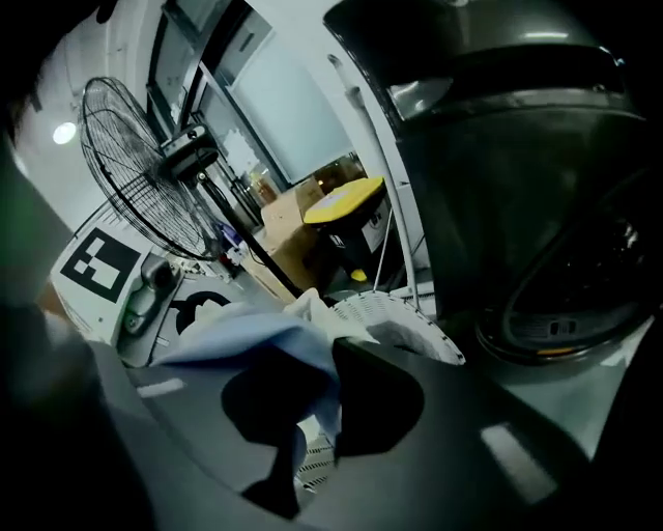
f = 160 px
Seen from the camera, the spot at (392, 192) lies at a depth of 0.35 m.
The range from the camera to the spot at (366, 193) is 0.65 m.
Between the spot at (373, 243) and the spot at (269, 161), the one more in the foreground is the spot at (373, 243).
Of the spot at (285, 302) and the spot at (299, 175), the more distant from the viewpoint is the spot at (299, 175).
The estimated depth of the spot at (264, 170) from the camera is 1.46 m.
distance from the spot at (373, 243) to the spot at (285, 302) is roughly 0.84 m
